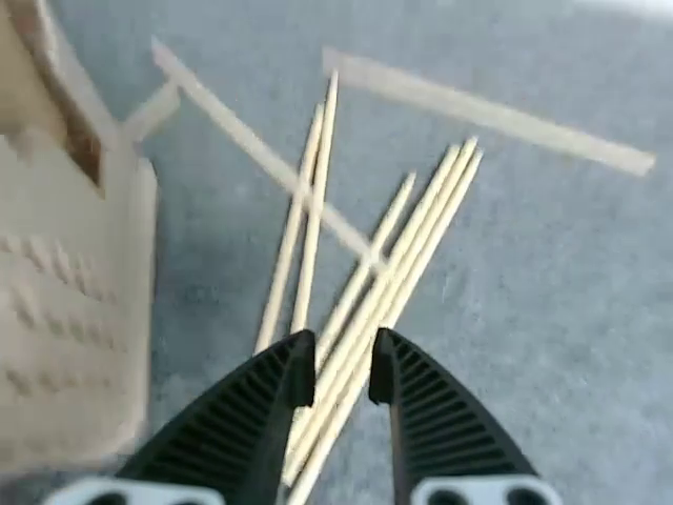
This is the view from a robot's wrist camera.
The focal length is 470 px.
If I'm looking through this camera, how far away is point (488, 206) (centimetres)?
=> 24.8 centimetres.
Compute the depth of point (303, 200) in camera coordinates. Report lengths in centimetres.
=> 24.1 centimetres.
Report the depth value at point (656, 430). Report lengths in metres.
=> 0.215 metres.
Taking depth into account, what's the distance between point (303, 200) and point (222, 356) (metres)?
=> 0.085 metres.
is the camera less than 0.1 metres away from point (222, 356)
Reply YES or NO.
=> NO.
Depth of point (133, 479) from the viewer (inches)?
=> 2.9 inches.
